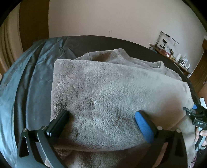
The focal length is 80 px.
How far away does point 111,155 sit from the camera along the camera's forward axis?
70mm

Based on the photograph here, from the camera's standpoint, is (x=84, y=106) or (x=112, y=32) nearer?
(x=84, y=106)

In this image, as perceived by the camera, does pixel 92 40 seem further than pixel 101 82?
Yes

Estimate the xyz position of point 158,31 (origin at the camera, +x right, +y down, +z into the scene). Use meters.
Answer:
(1.146, -1.186, 1.009)

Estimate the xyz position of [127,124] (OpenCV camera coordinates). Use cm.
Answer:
(3.0, 4.5, 9.0)

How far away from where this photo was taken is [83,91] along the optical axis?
0.11m

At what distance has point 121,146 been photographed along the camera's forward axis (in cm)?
7.5

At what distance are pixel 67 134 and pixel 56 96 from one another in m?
0.06

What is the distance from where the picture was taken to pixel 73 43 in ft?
1.00

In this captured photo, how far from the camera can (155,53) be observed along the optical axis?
39.8 cm

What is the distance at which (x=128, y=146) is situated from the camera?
7.4 cm

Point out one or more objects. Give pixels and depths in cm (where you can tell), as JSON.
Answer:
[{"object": "wooden door", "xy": [33, 22]}, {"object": "grey-brown fleece garment", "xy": [110, 87], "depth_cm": 11.2}, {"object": "blue-grey shiny sheet", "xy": [42, 62], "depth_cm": 20.4}, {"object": "cluttered bench", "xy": [172, 57]}]

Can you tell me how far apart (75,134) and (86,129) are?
1.5 centimetres

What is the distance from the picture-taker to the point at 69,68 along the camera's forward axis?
0.13 metres

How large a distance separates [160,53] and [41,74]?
166.2 cm

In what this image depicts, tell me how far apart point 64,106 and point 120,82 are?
89 mm

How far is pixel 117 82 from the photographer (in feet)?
0.39

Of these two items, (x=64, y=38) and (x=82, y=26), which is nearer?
(x=64, y=38)
